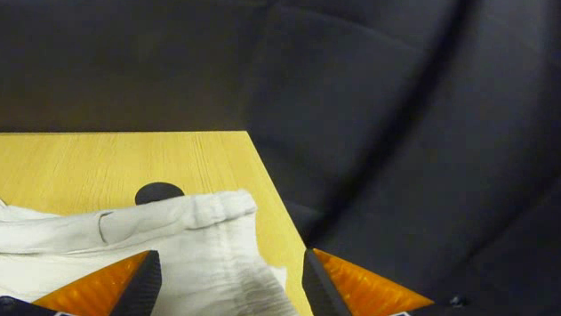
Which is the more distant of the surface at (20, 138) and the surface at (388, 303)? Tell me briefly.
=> The surface at (20, 138).
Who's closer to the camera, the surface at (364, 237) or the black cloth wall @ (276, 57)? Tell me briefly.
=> I'd say the black cloth wall @ (276, 57).
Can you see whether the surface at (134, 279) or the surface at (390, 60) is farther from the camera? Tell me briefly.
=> The farther one is the surface at (390, 60).
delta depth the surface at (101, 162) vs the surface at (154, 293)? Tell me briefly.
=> 162 millimeters more distance.
